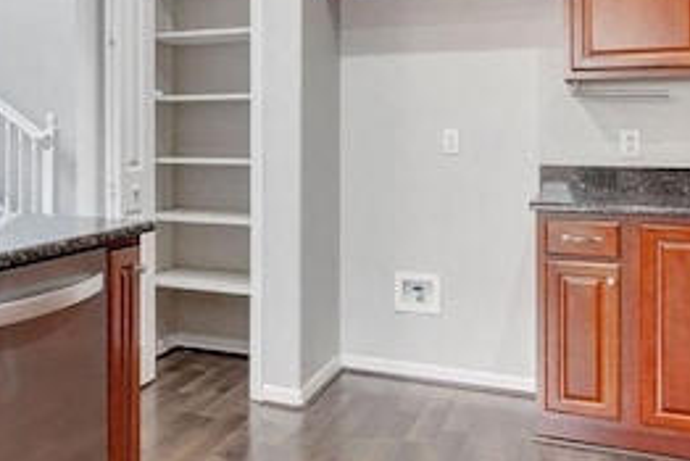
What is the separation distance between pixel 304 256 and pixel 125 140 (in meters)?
0.95

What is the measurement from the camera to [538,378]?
3401 mm

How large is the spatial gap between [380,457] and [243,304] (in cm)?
150

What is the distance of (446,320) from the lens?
4.08 m

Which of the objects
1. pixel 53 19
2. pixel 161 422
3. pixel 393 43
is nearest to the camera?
pixel 161 422

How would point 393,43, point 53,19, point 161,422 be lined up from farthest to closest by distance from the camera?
1. point 53,19
2. point 393,43
3. point 161,422

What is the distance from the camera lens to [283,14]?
11.7 ft

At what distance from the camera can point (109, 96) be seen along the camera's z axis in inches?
143

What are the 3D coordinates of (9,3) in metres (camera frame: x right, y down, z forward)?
(-2.40, -1.62, 5.64)

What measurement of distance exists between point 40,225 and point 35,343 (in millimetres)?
443

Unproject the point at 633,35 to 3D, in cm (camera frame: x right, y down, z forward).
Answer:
(107, -76, 345)

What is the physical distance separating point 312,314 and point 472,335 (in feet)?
2.51

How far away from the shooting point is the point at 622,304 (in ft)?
10.7

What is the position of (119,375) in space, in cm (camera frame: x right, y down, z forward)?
(-61, 39, 225)

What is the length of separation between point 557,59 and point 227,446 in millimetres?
2114

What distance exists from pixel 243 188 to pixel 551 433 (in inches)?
73.0

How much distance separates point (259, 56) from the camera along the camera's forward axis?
3607mm

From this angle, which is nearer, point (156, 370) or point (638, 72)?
point (638, 72)

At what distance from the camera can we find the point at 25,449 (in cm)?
184

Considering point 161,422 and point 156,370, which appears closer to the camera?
point 161,422

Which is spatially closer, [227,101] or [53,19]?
[227,101]

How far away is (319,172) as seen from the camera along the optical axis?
3832 mm

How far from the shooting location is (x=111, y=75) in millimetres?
3622
